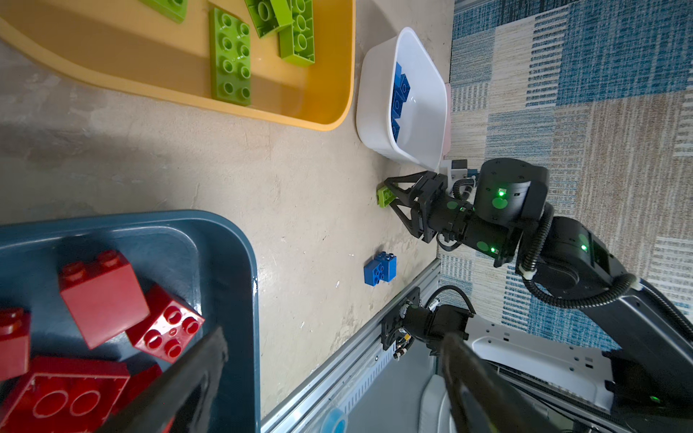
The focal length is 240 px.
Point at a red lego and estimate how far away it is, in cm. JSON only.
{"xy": [102, 295], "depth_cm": 14.0}
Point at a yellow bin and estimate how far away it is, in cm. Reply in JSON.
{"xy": [109, 42], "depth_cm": 15.2}
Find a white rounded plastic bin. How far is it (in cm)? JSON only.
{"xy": [417, 148], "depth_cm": 50.1}
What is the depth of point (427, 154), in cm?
51.2
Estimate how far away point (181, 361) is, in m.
0.08
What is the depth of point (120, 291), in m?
0.15
